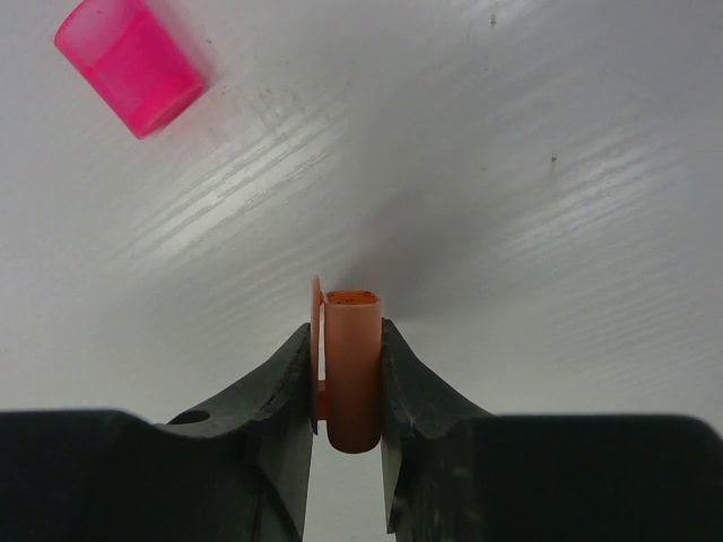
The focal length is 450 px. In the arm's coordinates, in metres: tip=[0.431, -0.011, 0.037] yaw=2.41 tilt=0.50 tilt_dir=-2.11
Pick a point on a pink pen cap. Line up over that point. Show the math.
Pink pen cap: at (114, 40)
Spot straight below the gripper: (348, 331)
Offset right in the image ≈ -0.060 m
Offset up in the image ≈ 0.089 m
Image right, in the arm's axes = (cos(yaw), sin(yaw)) = (cos(2.41), sin(2.41)) = (-0.744, 0.668)
Image up, in the arm's axes = (-sin(yaw), cos(yaw)) = (-0.668, -0.744)
Move = offset right · image right + offset up · image up = -0.060 · (-0.744, 0.668) + 0.089 · (-0.668, -0.744) = (-0.015, -0.106) m
Target = tip + move = (0.431, -0.011) + (-0.015, -0.106) = (0.416, -0.117) m
Length of the move = √((-0.015)² + (-0.106)²) = 0.107 m
Lined up to begin with (within 0.02 m)? 0.107 ≥ 0.02, so no
